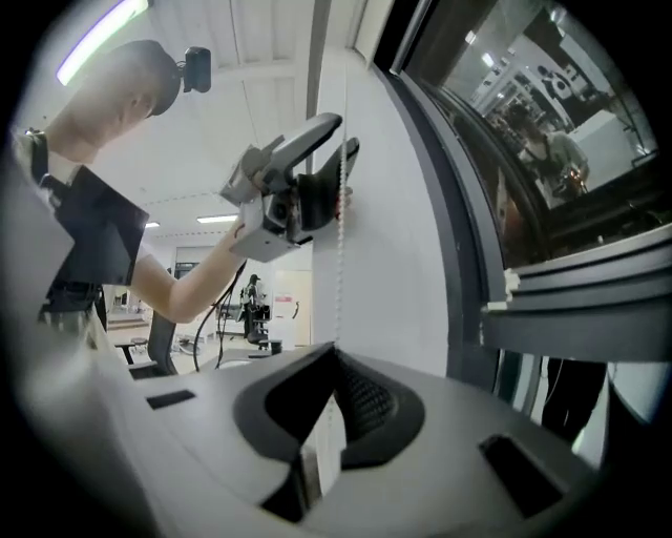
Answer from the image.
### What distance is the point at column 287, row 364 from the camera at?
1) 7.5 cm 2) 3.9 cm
1

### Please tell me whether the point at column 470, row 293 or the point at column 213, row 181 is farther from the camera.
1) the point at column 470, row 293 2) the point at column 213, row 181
2

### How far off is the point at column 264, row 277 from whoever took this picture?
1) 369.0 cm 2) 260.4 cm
1

